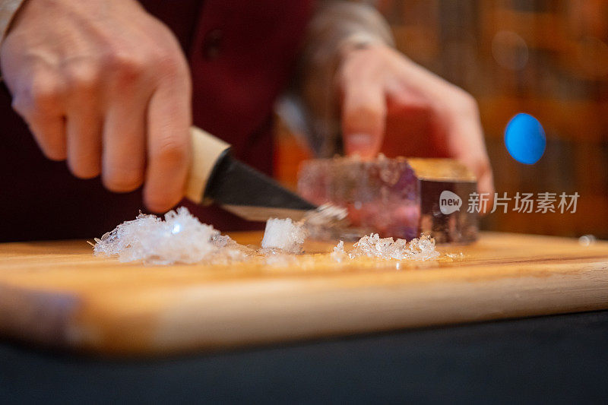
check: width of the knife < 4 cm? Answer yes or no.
yes

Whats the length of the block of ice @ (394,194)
The longest measurement of the block of ice @ (394,194) is around 11.3 cm.

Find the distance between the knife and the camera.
The estimated depth of the knife from the camera is 53.9 cm.

